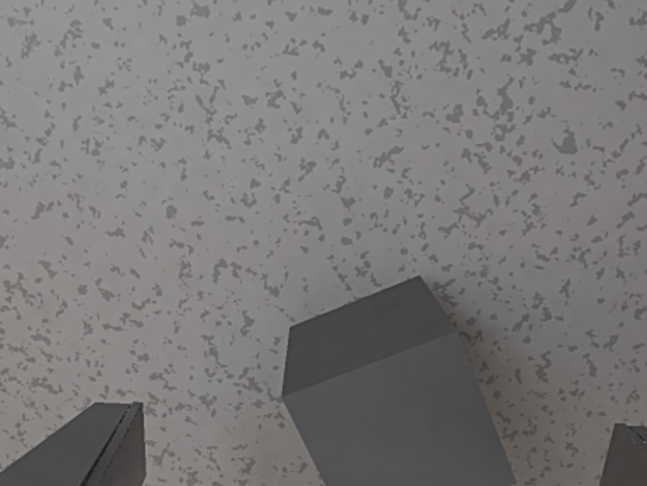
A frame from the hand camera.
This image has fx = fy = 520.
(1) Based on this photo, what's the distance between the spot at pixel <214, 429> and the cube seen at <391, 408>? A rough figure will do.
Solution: 6 cm
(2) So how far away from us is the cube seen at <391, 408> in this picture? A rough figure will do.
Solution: 10 cm
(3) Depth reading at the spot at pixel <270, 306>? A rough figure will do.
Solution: 13 cm
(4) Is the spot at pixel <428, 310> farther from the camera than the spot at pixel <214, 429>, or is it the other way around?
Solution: The spot at pixel <214, 429>
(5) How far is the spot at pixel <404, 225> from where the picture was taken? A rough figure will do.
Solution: 13 cm
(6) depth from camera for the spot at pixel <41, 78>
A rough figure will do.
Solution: 12 cm
